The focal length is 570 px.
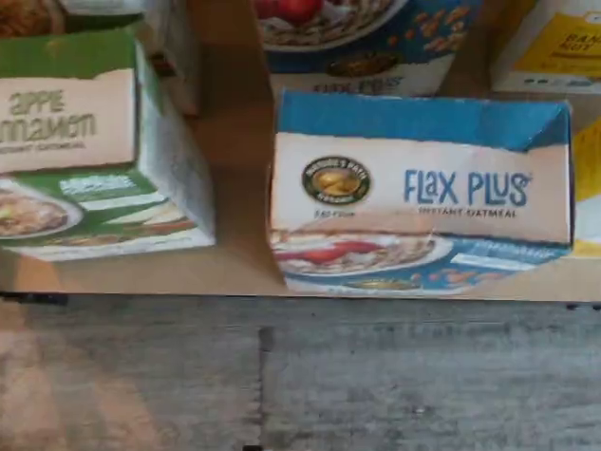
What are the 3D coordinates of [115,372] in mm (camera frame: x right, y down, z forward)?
(-161, 128, 501)

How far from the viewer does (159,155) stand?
0.885 ft

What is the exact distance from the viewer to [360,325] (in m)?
0.500

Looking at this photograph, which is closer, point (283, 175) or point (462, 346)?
point (283, 175)

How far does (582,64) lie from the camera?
15.48 inches

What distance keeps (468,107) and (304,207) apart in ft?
0.266

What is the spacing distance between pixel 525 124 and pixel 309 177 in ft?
0.306

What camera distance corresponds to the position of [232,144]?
446 mm

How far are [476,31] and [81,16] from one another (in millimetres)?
306

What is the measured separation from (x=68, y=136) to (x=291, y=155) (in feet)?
0.302

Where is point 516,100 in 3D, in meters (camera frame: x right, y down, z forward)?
(0.170, -0.099, 0.454)

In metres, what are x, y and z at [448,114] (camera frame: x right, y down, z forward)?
(0.062, -0.047, 0.242)

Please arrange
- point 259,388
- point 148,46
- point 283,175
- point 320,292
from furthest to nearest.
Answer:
point 259,388
point 320,292
point 148,46
point 283,175

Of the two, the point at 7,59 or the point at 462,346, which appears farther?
the point at 462,346

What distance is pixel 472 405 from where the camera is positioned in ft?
1.599

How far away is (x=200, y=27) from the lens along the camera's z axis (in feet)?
1.548

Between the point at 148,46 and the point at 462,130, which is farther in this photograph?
the point at 148,46

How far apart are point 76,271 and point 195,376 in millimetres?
139

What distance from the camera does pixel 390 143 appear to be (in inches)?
9.51

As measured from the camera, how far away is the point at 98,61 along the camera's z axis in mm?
248

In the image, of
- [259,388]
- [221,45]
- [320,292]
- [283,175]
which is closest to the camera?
[283,175]

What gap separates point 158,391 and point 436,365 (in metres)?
0.242

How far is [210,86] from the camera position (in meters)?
0.455
